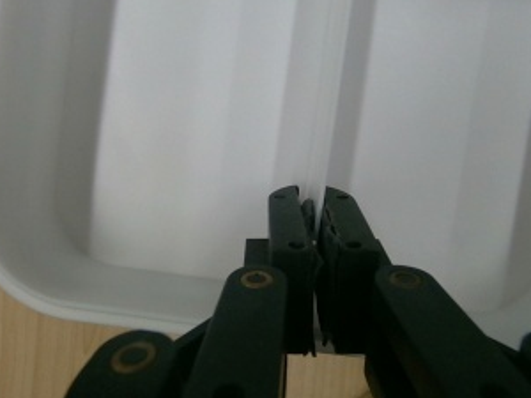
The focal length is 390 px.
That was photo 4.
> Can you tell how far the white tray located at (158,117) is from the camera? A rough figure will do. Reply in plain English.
The white tray located at (158,117) has a depth from the camera of 7 in.
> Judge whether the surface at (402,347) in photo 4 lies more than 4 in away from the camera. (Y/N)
N
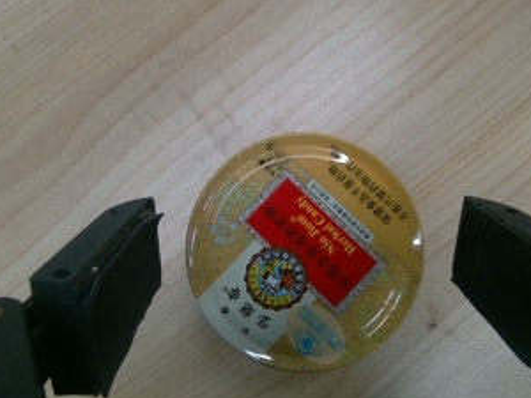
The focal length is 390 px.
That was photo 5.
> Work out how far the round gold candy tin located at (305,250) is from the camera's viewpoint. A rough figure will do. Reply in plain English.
Looking through the camera, the round gold candy tin located at (305,250) is about 5 in away.
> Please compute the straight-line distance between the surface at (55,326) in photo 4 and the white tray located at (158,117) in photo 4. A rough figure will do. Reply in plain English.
Measured point to point, the surface at (55,326) in photo 4 and the white tray located at (158,117) in photo 4 are 10 in apart.
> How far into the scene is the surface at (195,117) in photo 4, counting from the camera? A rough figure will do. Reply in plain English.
Relative to the camera, the surface at (195,117) in photo 4 sits at a depth of 7 in.
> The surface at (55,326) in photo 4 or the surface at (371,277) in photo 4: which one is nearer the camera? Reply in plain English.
The surface at (55,326) in photo 4 and the surface at (371,277) in photo 4 differ in depth, and the closer of them is the surface at (371,277) in photo 4.
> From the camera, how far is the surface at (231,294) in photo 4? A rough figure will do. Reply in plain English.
The surface at (231,294) in photo 4 appears at a camera distance of 3 in.
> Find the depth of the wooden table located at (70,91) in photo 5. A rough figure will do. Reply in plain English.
The camera sees the wooden table located at (70,91) in photo 5 at a depth of 6 in.
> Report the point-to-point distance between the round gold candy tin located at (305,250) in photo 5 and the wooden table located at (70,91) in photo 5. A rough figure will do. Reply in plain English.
distance from the round gold candy tin located at (305,250) in photo 5 to the wooden table located at (70,91) in photo 5 is roughly 4 in
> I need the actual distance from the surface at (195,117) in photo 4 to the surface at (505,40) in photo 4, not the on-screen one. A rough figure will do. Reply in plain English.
A string stretched from the surface at (195,117) in photo 4 to the surface at (505,40) in photo 4 would measure 6 in.
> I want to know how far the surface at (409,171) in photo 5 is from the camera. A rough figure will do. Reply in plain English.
The depth at the surface at (409,171) in photo 5 is 5 in.
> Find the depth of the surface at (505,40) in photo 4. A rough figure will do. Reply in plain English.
Looking through the camera, the surface at (505,40) in photo 4 is about 7 in away.
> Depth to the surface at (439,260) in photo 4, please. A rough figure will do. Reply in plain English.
The depth of the surface at (439,260) in photo 4 is 7 in.
